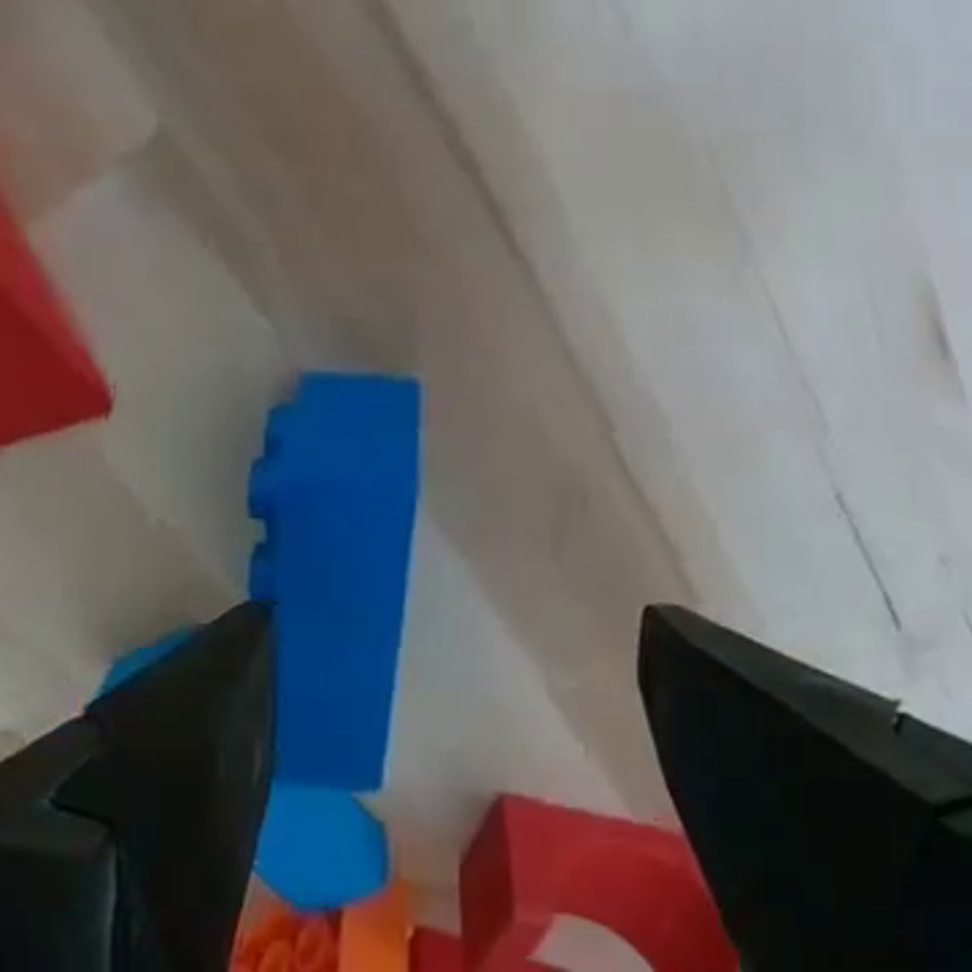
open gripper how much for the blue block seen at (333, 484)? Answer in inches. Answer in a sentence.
For the blue block seen at (333, 484), the width is 0.9 inches.
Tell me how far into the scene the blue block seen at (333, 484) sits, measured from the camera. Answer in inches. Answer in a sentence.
From where the picture was taken, the blue block seen at (333, 484) is about 4.9 inches away.
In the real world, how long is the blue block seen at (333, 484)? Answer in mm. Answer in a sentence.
The estimated length of the blue block seen at (333, 484) is 69 millimetres.
